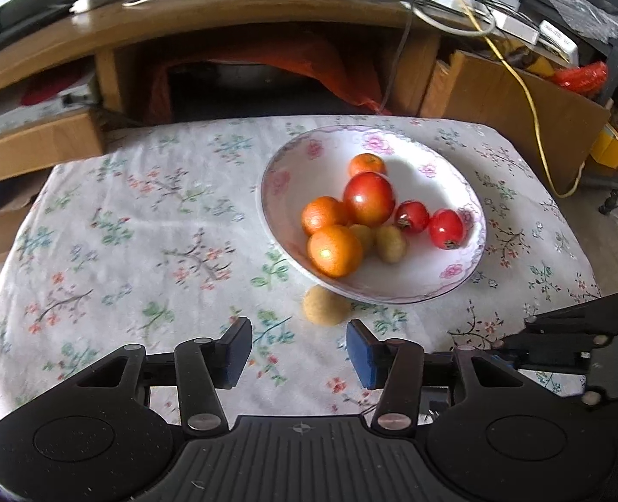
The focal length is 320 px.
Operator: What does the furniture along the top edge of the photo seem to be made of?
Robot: Light brown wood
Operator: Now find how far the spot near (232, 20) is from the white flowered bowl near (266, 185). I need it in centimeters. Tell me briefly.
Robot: 17.7 cm or so.
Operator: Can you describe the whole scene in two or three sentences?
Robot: A black two-fingered gripper reaches over a surface covered with a white floral cloth. A white bowl with pink flowers holds orange, red and tan round items that look like fruit and vegetables, and one more tan round item sits on the cloth just outside it. Behind the cloth there is wooden furniture, along with cables and assorted clutter.
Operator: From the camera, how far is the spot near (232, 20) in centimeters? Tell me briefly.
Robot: Roughly 24.4 cm.
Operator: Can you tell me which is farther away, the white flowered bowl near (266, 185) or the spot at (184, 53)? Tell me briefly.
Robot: The spot at (184, 53), it's more distant.
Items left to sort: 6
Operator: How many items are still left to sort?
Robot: There are 6 items left to sort.
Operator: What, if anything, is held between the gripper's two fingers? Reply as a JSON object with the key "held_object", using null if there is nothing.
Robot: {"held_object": null}
